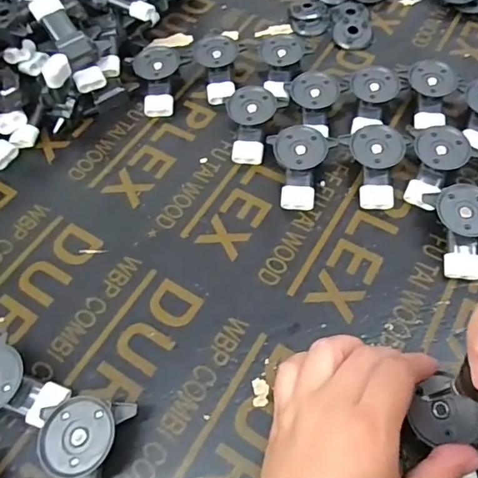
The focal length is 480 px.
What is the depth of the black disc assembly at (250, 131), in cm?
41.7
